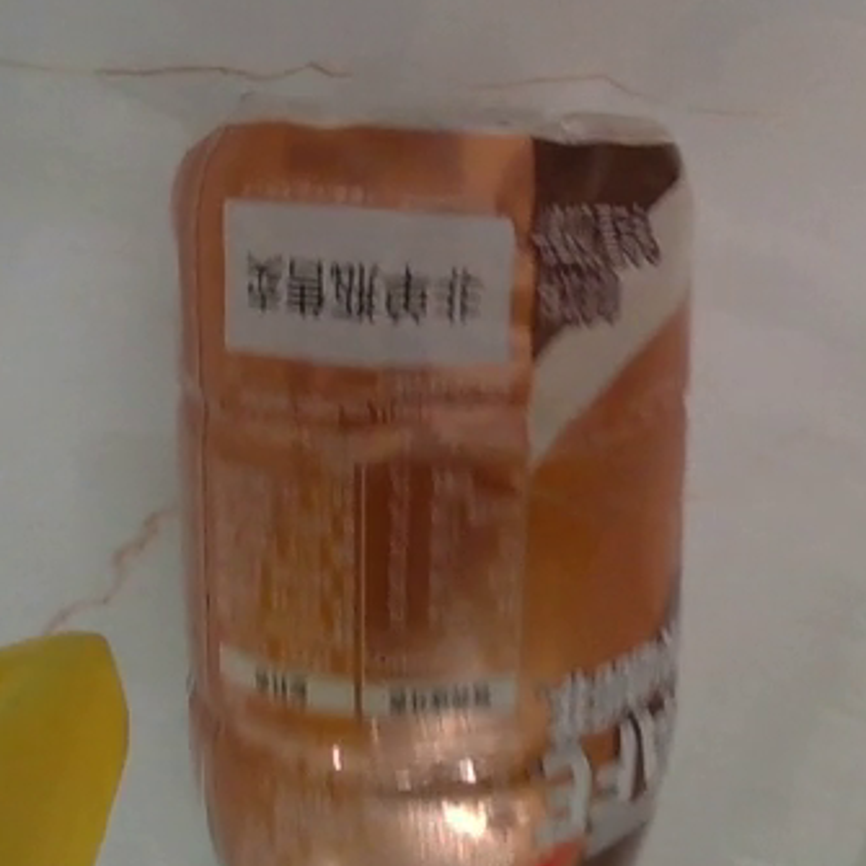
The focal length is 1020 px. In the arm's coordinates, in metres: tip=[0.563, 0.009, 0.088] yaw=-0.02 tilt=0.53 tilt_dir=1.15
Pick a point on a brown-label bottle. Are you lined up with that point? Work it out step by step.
Brown-label bottle: at (435, 324)
Where the gripper would land: (528, 668)
Offset right in the picture ≈ -0.010 m
Offset up in the picture ≈ 0.034 m
Picture right, in the arm's axes = (cos(yaw), sin(yaw)) = (cos(-0.02), sin(-0.02)) = (1.000, -0.020)
Picture up, in the arm's axes = (-sin(yaw), cos(yaw)) = (0.020, 1.000)
Move = offset right * picture right + offset up * picture up = -0.010 * (1.000, -0.020) + 0.034 * (0.020, 1.000) = (-0.009, 0.034) m
New position = tip + move = (0.563, 0.009) + (-0.009, 0.034) = (0.554, 0.043) m
Distance to move = sqrt((-0.009)^2 + 0.034^2) = 0.035 m
Lined up (within 0.02 m)? 0.035 >= 0.02, so no
